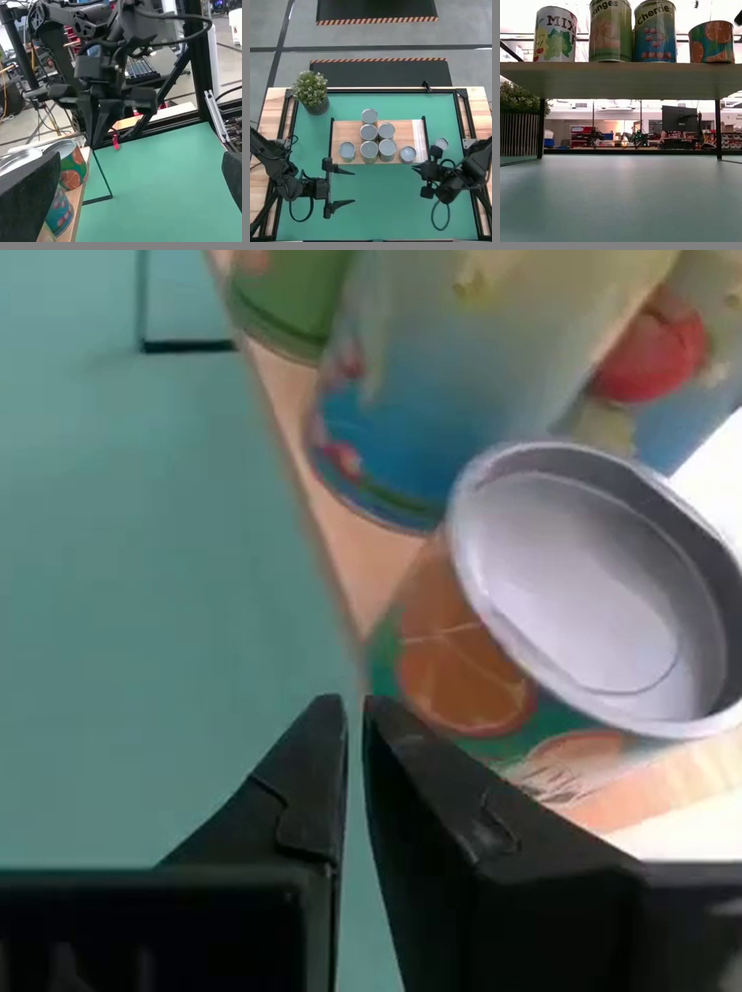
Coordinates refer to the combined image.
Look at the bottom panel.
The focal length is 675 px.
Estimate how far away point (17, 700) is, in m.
0.288
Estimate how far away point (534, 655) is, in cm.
12.0
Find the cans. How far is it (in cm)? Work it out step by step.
Position in the image: (606, 611)
Opposite edges: (439, 532), (729, 727)
Span in pixels = √((729 − 439)² + (727 − 532)²) = 349 px
Physical span ≈ 6.2 cm
Depth = focal length × physical span ÷ span in pixels = 675 × 6.2 ÷ 349 = 12.0 cm
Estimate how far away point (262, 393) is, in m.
0.215
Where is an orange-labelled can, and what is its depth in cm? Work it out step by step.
Position in the image: (576, 642)
Opposite edges: (438, 530), (728, 727)
Span in pixels = √((728 − 438)² + (727 − 530)²) = 351 px
Physical span ≈ 6.2 cm
Depth = focal length × physical span ÷ span in pixels = 675 × 6.2 ÷ 351 = 11.9 cm
